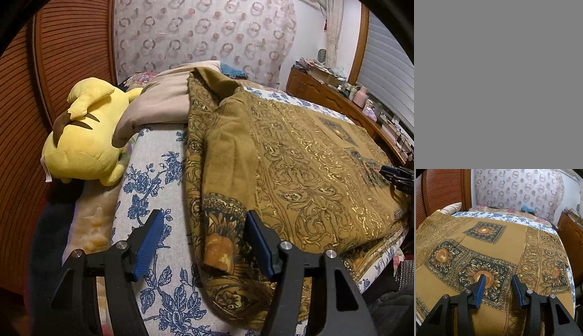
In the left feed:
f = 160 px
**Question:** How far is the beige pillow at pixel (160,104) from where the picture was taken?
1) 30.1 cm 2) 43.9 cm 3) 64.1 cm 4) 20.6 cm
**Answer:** 4

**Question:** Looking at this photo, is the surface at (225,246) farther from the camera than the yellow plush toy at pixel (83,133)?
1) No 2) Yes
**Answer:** 1

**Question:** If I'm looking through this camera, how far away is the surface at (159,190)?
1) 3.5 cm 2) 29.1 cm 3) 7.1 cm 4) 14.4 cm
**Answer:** 4

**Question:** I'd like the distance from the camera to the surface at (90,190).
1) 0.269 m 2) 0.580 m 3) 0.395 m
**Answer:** 3

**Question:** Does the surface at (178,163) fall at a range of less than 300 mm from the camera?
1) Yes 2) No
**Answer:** 1

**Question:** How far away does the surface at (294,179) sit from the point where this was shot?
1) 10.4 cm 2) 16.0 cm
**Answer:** 2

